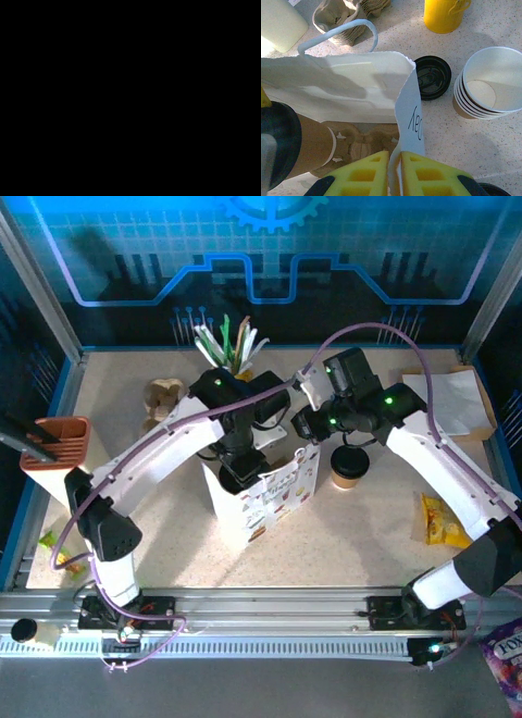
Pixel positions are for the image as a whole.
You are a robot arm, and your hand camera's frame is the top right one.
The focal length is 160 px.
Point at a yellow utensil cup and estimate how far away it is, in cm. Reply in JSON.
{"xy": [444, 13], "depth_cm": 32.5}
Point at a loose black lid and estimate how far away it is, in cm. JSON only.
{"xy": [432, 78], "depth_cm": 33.1}
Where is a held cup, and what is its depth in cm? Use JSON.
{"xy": [310, 143], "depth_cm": 17.9}
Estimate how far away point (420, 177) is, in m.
0.071
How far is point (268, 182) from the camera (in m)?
0.141
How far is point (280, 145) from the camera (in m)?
0.142
